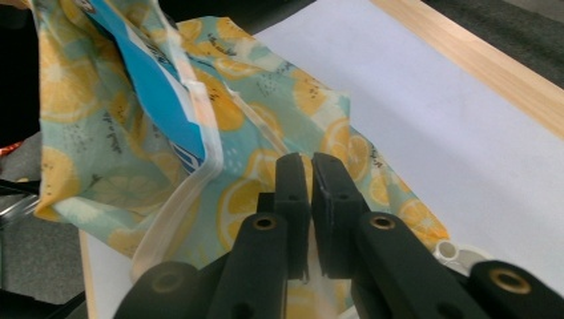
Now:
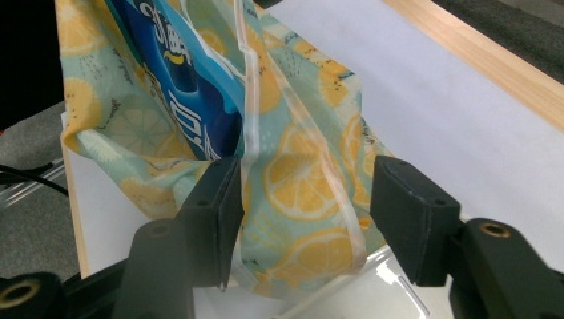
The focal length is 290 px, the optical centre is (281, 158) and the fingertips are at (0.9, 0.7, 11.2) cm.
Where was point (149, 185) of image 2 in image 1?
[137, 231]
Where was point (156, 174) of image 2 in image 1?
[141, 220]
